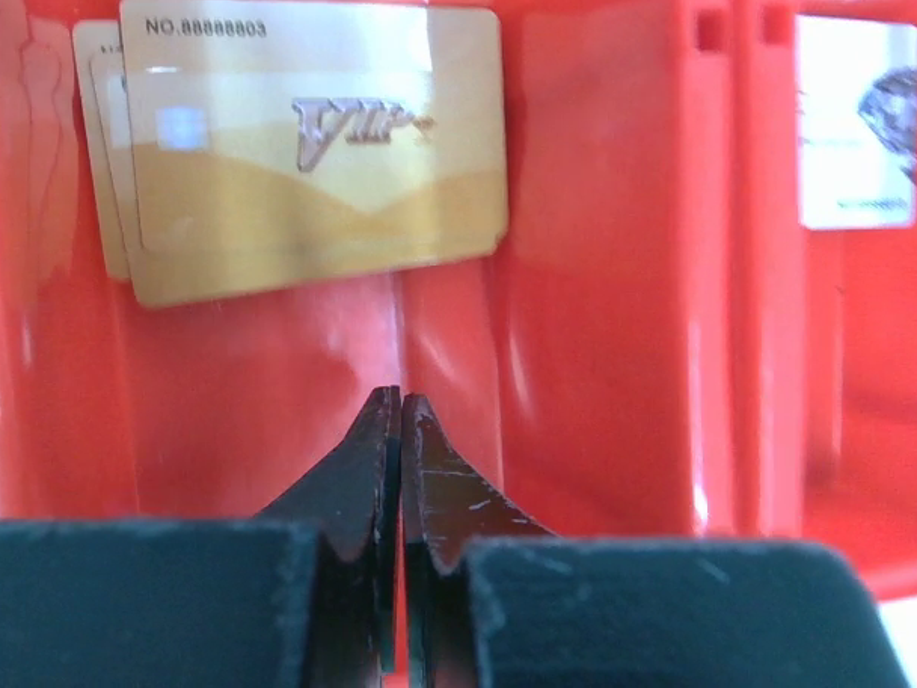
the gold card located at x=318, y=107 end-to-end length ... 8.4cm.
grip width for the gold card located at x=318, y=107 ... 6.0cm.
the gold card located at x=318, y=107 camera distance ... 14.5cm.
